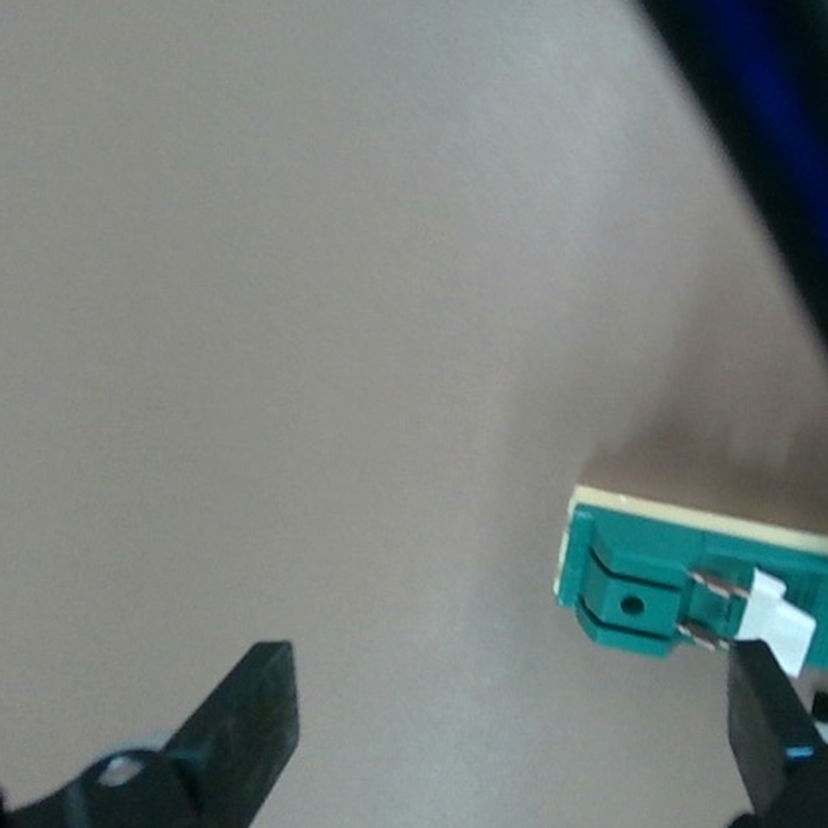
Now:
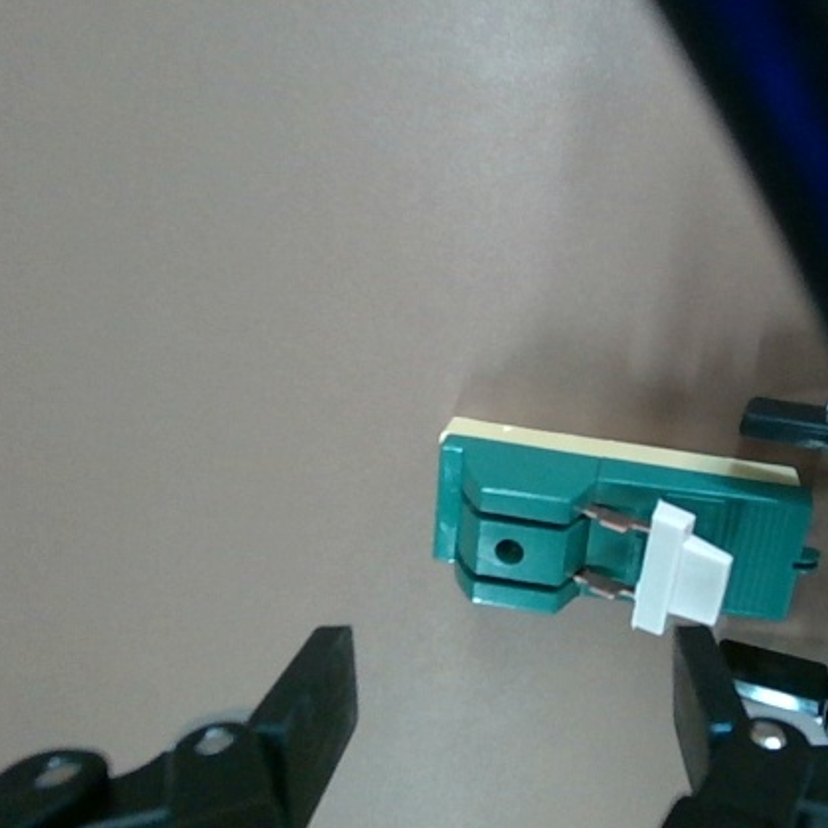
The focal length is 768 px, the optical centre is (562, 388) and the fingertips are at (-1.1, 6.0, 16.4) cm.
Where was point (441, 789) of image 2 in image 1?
[536, 799]
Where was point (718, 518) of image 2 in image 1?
[800, 586]
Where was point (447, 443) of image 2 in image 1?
[578, 510]
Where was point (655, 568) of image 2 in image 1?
[751, 626]
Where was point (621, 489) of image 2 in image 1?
[724, 559]
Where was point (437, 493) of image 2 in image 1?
[565, 549]
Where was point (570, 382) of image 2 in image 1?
[679, 462]
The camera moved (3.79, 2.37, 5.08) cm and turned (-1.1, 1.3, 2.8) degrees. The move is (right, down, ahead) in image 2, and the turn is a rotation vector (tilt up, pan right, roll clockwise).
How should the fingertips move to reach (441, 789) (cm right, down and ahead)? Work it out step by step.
In image 1: (536, 799)
Lens distortion: small
Without the rotation = (536, 799) rotated by (1.1, -1.3, -2.8) degrees = (538, 782)
Parallax in x = 538 - 441 = 97 px
Pixels from centre = 538 - 562 = -24 px
Depth = (focal length * move right - pixels from centre * move ahead) / parallax = (768 * 3.79 - (-24) * 5.08) / 97 = (2910.72 - (-121.92)) / 97 = 3032.64 / 97 = 31.3 cm
Right of the camera ~ -5.0 cm
Down from the camera ~ 16.6 cm
Offset = (right, down, depth) - fingertips = (-5.0, 16.6, 31.3) - (-1.1, 6.0, 16.4) = (-3.9, 10.6, 14.9) cm
Would the fingertips close on that exact spot? no
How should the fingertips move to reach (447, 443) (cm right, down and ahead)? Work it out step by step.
In image 1: (578, 510)
Lens distortion: small
Without the rotation = (578, 510) rotated by (1.1, -1.3, -2.8) degrees = (566, 494)
Parallax in x = 566 - 447 = 119 px
Pixels from centre = 566 - 562 = 4 px
Depth = (focal length * move right - pixels from centre * move ahead) / parallax = (768 * 3.79 - 4 * 5.08) / 119 = (2910.72 - 20.32) / 119 = 2890.4 / 119 = 24.3 cm
Right of the camera = (x - centre x) * depth / focal length = (447 - 562) * 24.3 / 768 = -3.6 cm
Down from the camera = (y - centre y) * depth / focal length = (443 - 388) * 24.3 / 768 = 1.7 cm
Offset = (right, down, depth) - fingertips = (-3.6, 1.7, 24.3) - (-1.1, 6.0, 16.4) = (-2.5, -4.3, 7.9) cm
Would the fingertips close on that exact spot? no
